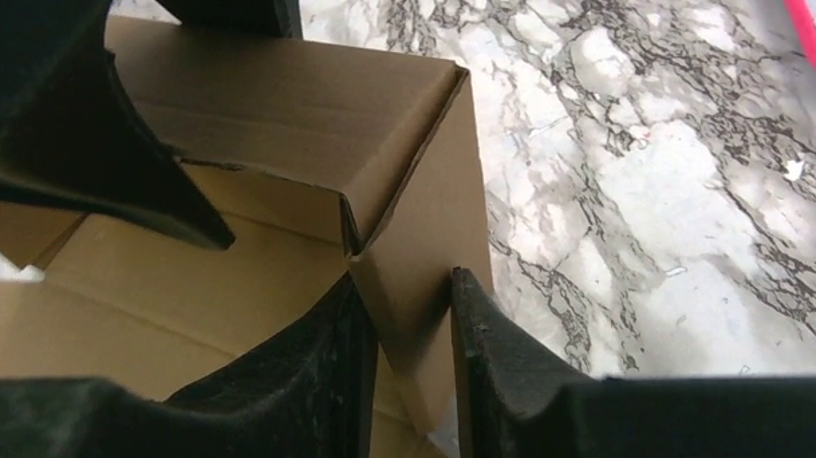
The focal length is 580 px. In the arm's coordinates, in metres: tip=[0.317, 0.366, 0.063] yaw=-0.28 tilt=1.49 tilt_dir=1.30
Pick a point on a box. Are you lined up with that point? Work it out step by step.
Box: pixel (322, 135)
Where the gripper would land if it went straight down: (413, 279)
Offset right in the image ≈ -0.007 m
Offset up in the image ≈ 0.003 m
Image right, in the arm's axes = (cos(yaw), sin(yaw)) = (cos(-0.28), sin(-0.28)) = (0.961, -0.276)
Image up, in the arm's axes = (-sin(yaw), cos(yaw)) = (0.276, 0.961)
Move = offset right × image right + offset up × image up = -0.007 × (0.961, -0.276) + 0.003 × (0.276, 0.961) = (-0.006, 0.005) m
Target = tip + move = (0.317, 0.366) + (-0.006, 0.005) = (0.311, 0.371) m
Length of the move = √((-0.006)² + 0.005²) = 0.008 m
Lined up (within 0.02 m)? 0.008 < 0.02, so yes
